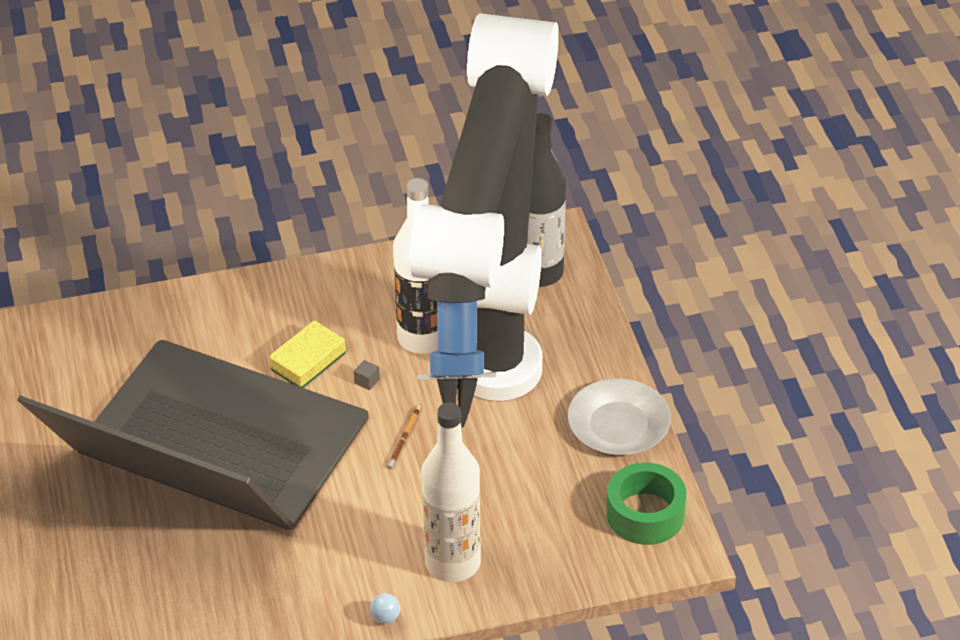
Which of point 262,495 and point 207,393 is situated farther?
point 207,393

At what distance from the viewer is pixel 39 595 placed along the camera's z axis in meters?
3.164

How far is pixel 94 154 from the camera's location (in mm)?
4713

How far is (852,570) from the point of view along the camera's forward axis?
12.958 feet

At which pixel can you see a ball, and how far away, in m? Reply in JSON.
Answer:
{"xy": [384, 608], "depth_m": 3.099}

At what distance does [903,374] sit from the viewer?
4268 mm

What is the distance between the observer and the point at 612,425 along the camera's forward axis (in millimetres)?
3369

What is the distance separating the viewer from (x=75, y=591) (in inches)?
124.74

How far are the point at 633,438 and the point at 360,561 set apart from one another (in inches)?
17.36

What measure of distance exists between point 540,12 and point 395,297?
1723 millimetres

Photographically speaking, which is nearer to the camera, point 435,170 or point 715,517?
point 715,517

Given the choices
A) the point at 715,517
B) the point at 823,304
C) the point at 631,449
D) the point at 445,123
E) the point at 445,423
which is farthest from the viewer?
the point at 445,123

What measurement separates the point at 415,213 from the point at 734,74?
5.653ft

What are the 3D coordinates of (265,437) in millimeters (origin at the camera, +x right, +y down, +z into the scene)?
(-306, 168, 3345)

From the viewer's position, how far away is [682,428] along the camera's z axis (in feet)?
13.711

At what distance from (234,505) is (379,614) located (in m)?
0.281

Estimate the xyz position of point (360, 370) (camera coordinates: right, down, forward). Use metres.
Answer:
(-0.174, 0.074, 3.418)

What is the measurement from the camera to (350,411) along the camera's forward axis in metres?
3.381
